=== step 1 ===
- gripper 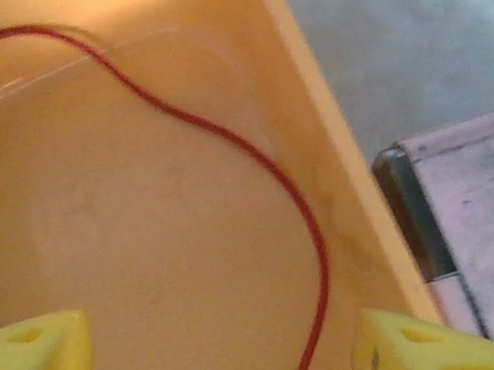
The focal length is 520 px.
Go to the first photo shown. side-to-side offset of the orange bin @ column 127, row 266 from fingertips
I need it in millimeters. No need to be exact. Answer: Left: 36mm.
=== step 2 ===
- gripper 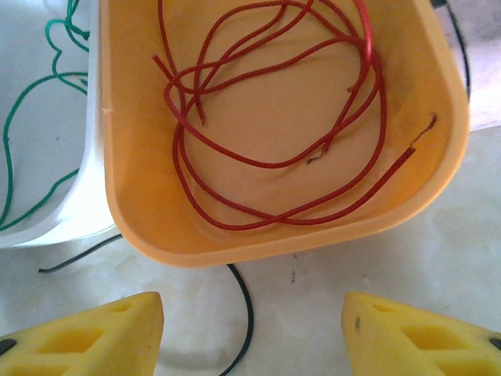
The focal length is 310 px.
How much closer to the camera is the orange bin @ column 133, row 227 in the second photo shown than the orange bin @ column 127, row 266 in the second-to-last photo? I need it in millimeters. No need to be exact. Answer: 56mm.
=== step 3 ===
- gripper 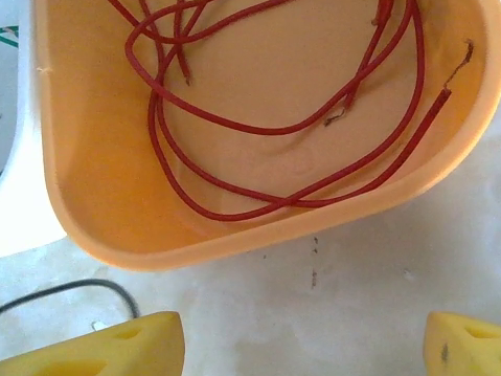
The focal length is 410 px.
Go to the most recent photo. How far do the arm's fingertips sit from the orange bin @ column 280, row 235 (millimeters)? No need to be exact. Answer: 33mm.
